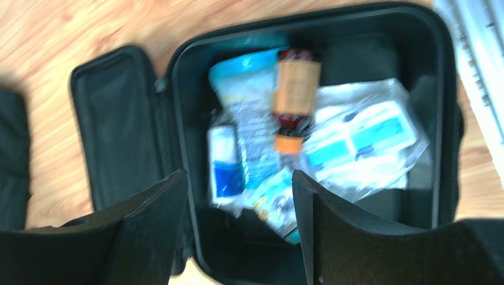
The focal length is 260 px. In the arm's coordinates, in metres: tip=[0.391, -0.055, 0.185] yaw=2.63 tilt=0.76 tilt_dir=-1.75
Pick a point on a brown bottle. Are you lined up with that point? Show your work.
Brown bottle: at (296, 89)
Spot straight below the gripper: (278, 143)
Gap right in the picture ≈ 0.017 m
Gap up in the picture ≈ 0.053 m
Picture right, in the arm's axes = (cos(yaw), sin(yaw)) = (cos(2.63), sin(2.63)) = (-0.872, 0.490)
Picture up, in the arm's axes = (-sin(yaw), cos(yaw)) = (-0.490, -0.872)
Move = gap right × picture right + gap up × picture up = 0.017 × (-0.872, 0.490) + 0.053 × (-0.490, -0.872) = (-0.041, -0.038) m
New position = tip + move = (0.391, -0.055) + (-0.041, -0.038) = (0.350, -0.093) m
Distance to move = √((-0.041)² + (-0.038)²) = 0.056 m
Lined up (within 0.02 m)? 0.056 ≥ 0.02, so no
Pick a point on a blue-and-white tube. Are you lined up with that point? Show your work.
Blue-and-white tube: at (224, 166)
Spot straight below the gripper: (278, 143)
Gap right in the picture ≈ -0.056 m
Gap up in the picture ≈ -0.027 m
Picture right, in the arm's axes = (cos(yaw), sin(yaw)) = (cos(2.63), sin(2.63)) = (-0.872, 0.490)
Picture up, in the arm's axes = (-sin(yaw), cos(yaw)) = (-0.490, -0.872)
Move = gap right × picture right + gap up × picture up = -0.056 × (-0.872, 0.490) + (-0.027) × (-0.490, -0.872) = (0.062, -0.004) m
New position = tip + move = (0.391, -0.055) + (0.062, -0.004) = (0.453, -0.059) m
Distance to move = √(0.062² + (-0.004)²) = 0.062 m
Lined up (within 0.02 m)? 0.062 ≥ 0.02, so no
